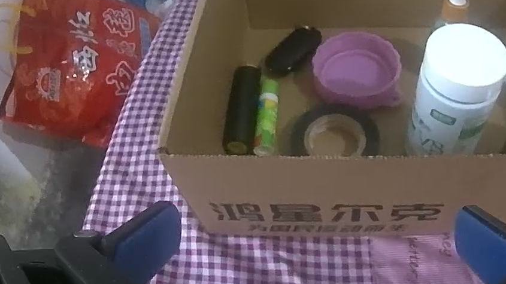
### From the viewpoint of the camera, is the purple bowl at (357, 67) to the right or left of the white-capped plastic jar? Format: JSON
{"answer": "left"}

### The white-capped plastic jar is where the purple bowl at (357, 67) needs to go. Does it have to move closer to the camera or farther from the camera? Format: JSON
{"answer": "closer"}

### To end up at the purple bowl at (357, 67), should the purple checked cloth at (227, 283) be nudged left or right? Format: JSON
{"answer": "right"}

### Does the purple bowl at (357, 67) measure over 10 centimeters across? Format: JSON
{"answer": false}

